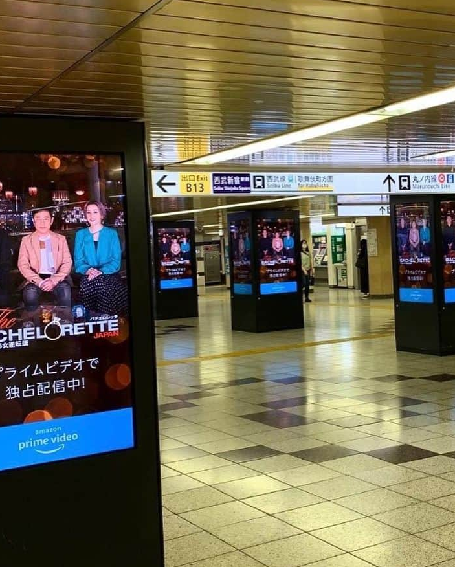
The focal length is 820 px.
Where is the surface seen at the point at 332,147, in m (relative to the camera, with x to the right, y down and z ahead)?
(1.20, -1.54, 9.18)

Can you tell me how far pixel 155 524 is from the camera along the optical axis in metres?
4.46

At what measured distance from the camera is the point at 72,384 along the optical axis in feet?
14.0

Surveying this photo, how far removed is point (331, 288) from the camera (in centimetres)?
3245

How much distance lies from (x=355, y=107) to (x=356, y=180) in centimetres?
517

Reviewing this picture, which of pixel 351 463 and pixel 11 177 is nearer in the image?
pixel 11 177

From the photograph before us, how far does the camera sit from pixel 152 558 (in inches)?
175

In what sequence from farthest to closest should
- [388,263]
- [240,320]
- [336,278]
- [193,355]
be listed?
[336,278], [388,263], [240,320], [193,355]

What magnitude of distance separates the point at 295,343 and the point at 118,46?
11.1 meters

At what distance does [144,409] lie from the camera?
4.47m

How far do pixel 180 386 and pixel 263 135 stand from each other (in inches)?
167

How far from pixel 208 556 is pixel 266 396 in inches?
195

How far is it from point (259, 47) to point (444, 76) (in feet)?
5.27

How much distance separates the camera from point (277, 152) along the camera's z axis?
366 inches

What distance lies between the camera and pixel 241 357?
43.8 ft

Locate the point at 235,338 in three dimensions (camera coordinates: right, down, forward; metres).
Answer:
(0.16, 1.09, 16.20)

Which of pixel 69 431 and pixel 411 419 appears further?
pixel 411 419

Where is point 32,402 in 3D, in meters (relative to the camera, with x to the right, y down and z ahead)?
(-0.97, 0.60, 4.16)

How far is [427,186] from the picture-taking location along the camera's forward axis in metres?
11.7

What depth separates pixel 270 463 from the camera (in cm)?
666

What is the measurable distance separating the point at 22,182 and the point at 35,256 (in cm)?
38

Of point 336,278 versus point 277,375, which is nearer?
point 277,375

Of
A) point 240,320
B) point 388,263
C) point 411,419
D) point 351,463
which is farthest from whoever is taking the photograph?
point 388,263
